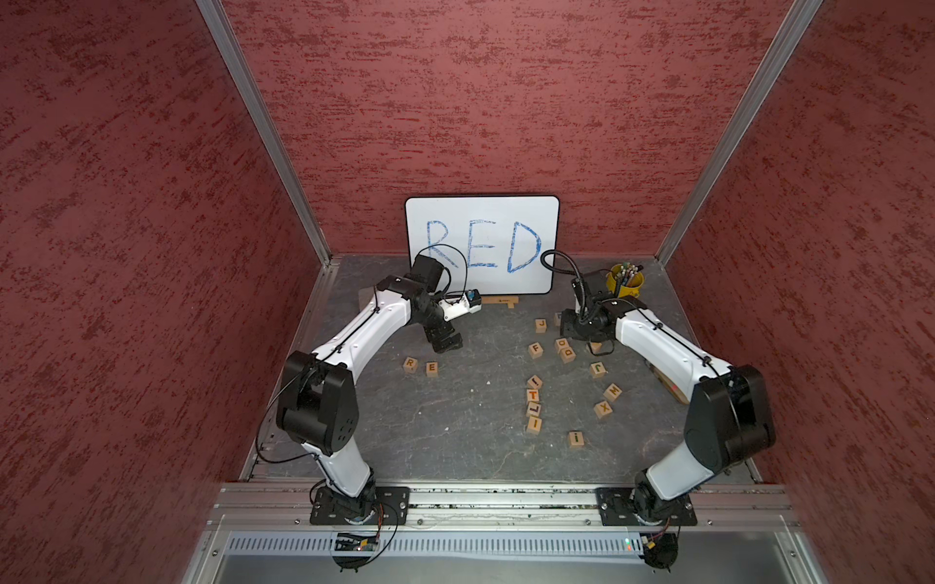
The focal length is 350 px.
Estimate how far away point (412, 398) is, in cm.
91.1
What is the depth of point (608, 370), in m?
0.96
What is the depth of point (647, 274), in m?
1.20
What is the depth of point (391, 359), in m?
0.98
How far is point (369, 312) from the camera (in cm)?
56.8
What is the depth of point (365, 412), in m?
0.89
